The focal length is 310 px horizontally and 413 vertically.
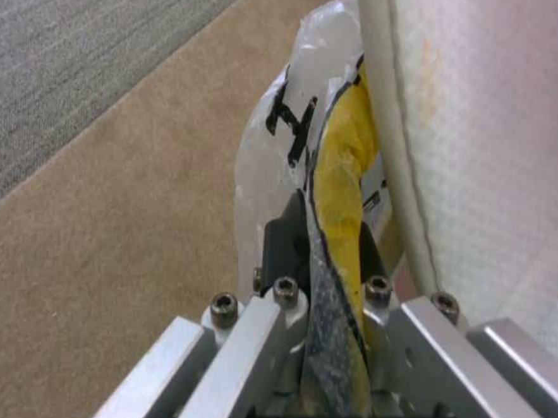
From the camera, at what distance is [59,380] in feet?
1.216

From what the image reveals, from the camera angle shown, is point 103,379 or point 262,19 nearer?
point 103,379

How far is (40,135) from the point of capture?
520mm

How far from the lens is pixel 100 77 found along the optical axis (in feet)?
2.007

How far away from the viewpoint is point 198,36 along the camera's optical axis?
2.479 ft

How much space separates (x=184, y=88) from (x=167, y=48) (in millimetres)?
106

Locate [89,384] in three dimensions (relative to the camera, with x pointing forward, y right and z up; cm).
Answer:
(37.7, -23.2, -16.1)

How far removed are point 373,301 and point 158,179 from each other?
50.3cm

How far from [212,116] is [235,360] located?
0.606m

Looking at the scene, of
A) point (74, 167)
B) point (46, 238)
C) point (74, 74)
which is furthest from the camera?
point (74, 74)

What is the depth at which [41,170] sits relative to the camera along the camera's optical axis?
1.609ft

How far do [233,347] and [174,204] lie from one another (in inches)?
18.81

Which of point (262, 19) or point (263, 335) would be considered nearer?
point (263, 335)

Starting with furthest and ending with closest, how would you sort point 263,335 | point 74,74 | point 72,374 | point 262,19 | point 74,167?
point 262,19 > point 74,74 > point 74,167 > point 72,374 > point 263,335

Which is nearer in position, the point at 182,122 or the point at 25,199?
the point at 25,199

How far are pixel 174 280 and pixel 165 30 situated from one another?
1.613 ft

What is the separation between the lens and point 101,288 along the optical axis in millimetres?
431

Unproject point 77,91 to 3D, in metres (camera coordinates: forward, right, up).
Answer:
(0.582, -0.375, 0.164)

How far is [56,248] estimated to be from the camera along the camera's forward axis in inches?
17.33

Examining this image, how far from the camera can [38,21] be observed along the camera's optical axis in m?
0.640

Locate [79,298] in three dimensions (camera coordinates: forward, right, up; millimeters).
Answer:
(418, -269, -91)

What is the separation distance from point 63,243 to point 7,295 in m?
0.077

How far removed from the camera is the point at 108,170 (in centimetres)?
52.0
